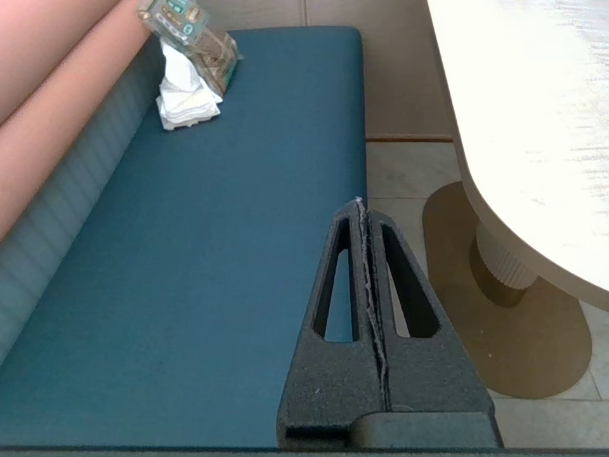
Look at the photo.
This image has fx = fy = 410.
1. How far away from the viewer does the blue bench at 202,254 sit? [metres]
Close to 0.731 m.
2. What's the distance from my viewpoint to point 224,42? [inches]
43.5 in or so.
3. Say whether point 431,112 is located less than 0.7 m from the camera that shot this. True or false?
false
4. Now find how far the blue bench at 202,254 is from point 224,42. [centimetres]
About 65.6 cm, straight-line.
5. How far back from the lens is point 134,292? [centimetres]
Somewhere near 68.8 cm.
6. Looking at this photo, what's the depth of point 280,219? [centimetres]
Point 280,219 sits about 77.2 cm away.
